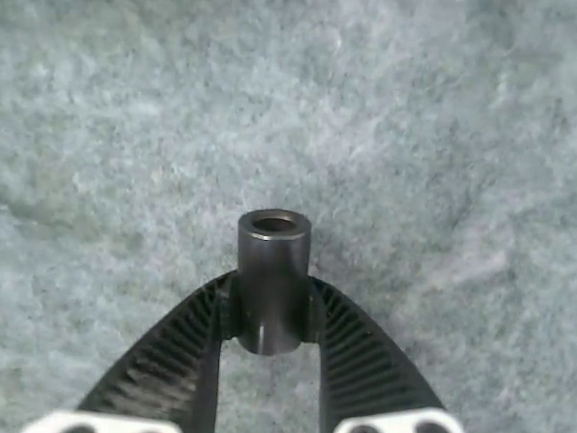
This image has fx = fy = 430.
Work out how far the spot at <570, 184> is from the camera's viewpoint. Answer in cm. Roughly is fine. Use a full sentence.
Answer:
Along the camera's viewing axis, the spot at <570, 184> is 13 centimeters out.
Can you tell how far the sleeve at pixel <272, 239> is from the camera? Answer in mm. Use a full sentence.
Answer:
Along the camera's viewing axis, the sleeve at pixel <272, 239> is 106 millimeters out.
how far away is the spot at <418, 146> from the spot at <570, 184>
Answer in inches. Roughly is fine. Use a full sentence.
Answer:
Measured point to point, the spot at <570, 184> and the spot at <418, 146> are 2 inches apart.
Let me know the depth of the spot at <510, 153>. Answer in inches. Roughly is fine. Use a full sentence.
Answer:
In this image, the depth of the spot at <510, 153> is roughly 5 inches.
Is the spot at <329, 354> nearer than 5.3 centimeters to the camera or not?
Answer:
No.
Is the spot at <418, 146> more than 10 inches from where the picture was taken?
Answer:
No.
